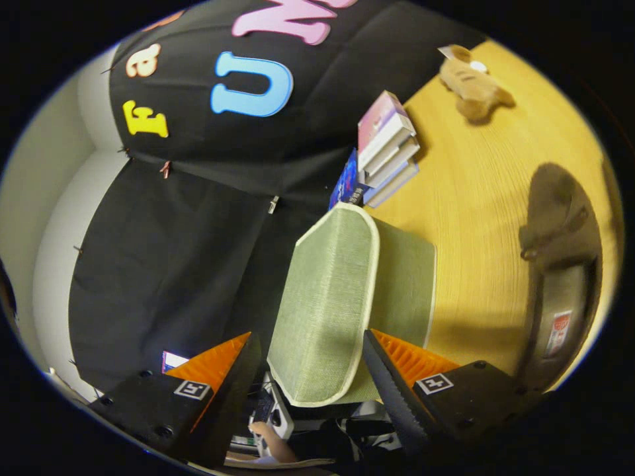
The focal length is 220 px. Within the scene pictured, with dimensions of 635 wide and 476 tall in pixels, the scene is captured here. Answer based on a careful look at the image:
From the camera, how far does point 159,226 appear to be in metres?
0.937

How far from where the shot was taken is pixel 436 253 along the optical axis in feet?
0.969

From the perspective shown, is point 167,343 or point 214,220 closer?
point 167,343

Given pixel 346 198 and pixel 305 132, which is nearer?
pixel 346 198

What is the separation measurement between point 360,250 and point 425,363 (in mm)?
168

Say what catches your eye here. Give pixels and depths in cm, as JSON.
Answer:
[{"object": "wooden table", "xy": [477, 218], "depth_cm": 23.7}, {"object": "books", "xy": [388, 149], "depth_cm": 37.4}]

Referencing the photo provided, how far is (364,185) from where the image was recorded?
49.1 centimetres

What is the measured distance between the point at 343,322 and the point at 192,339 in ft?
3.006

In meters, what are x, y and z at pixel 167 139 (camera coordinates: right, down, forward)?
(-0.838, -0.649, 0.883)

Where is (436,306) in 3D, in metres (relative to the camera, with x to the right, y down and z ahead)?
(0.168, 0.108, 0.257)

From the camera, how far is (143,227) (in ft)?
2.970

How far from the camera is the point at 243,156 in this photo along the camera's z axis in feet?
3.229

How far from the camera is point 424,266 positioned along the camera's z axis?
27.7 centimetres

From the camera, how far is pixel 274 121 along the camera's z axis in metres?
0.747

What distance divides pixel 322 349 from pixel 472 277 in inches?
8.09

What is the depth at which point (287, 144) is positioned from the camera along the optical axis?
0.877m

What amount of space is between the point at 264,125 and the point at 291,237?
0.635 metres

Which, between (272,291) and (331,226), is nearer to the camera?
(331,226)
